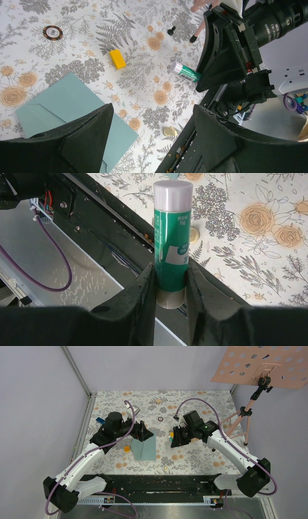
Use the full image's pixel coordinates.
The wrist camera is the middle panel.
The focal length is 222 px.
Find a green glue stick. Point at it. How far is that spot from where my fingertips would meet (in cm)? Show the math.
Where the fingertips would meet: pixel (171, 265), depth ≈ 14.9 cm
Green glue stick: pixel (172, 240), depth ≈ 11.3 cm
Forward = object depth - fingertip depth = 11.3 - 14.9 = -3.6 cm
Right of the fingertips ≈ 0.1 cm
Down from the fingertips ≈ -1.7 cm
Straight-line distance = √(forward² + right² + down²) = √((-3.6)² + 0.1² + (-1.7)²) = 4.0 cm
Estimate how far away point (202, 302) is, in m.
0.080
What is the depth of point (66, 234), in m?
0.494
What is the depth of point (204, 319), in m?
0.067
